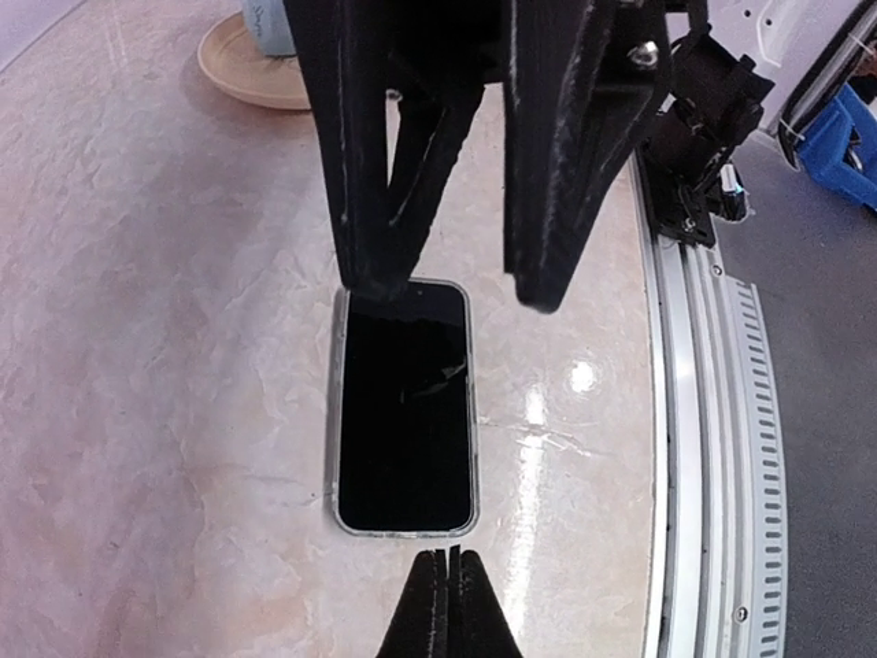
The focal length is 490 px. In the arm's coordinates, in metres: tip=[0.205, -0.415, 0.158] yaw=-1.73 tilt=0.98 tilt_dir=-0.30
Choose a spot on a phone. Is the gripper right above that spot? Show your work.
Phone: at (406, 479)
Where the gripper would land: (388, 575)
Gap right in the picture: about 0.008 m
Gap up in the picture: about 0.050 m
Picture right, in the arm's axes = (cos(yaw), sin(yaw)) = (cos(-1.73), sin(-1.73)) = (-0.159, -0.987)
Picture up, in the arm's axes = (-sin(yaw), cos(yaw)) = (0.987, -0.159)
Move = gap right * picture right + gap up * picture up = 0.008 * (-0.159, -0.987) + 0.050 * (0.987, -0.159) = (0.048, -0.016) m
Target = tip + move = (0.205, -0.415) + (0.048, -0.016) = (0.253, -0.431) m
Distance to move = sqrt(0.048^2 + (-0.016)^2) = 0.051 m
Lined up (within 0.02 m)? 0.051 >= 0.02, so no
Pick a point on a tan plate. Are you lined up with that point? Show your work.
Tan plate: at (263, 81)
Where the gripper would land: (388, 575)
Gap right in the picture: about -0.128 m
Gap up in the picture: about 0.372 m
Picture right, in the arm's axes = (cos(yaw), sin(yaw)) = (cos(-1.73), sin(-1.73)) = (-0.159, -0.987)
Picture up, in the arm's axes = (-sin(yaw), cos(yaw)) = (0.987, -0.159)
Move = gap right * picture right + gap up * picture up = -0.128 * (-0.159, -0.987) + 0.372 * (0.987, -0.159) = (0.388, 0.067) m
Target = tip + move = (0.205, -0.415) + (0.388, 0.067) = (0.593, -0.348) m
Distance to move = sqrt(0.388^2 + 0.067^2) = 0.394 m
Lined up (within 0.02 m)? 0.394 >= 0.02, so no
